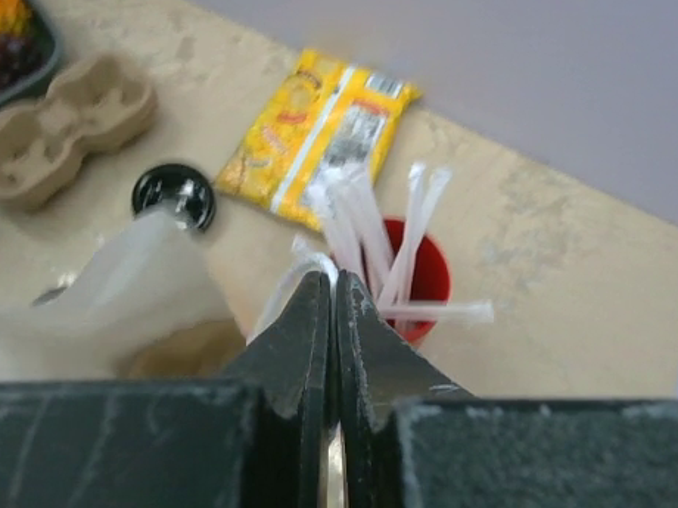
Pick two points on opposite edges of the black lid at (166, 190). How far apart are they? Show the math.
Physical size: about 8.6 cm
Opposite edges: (136, 183), (213, 202)
Size in pixels = sqrt((213 - 136)^2 + (202 - 183)^2) = 79 px
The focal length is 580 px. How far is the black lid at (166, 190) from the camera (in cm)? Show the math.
Distance = focal length * physical size / size in pixels = 580 * 8.6 / 79 = 63.1 cm
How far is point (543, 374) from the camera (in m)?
0.602
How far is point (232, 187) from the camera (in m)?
0.662
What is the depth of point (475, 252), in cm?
66.3
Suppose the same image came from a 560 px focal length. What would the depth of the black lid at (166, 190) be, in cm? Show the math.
Distance = focal length * physical size / size in pixels = 560 * 8.6 / 79 = 61.0 cm
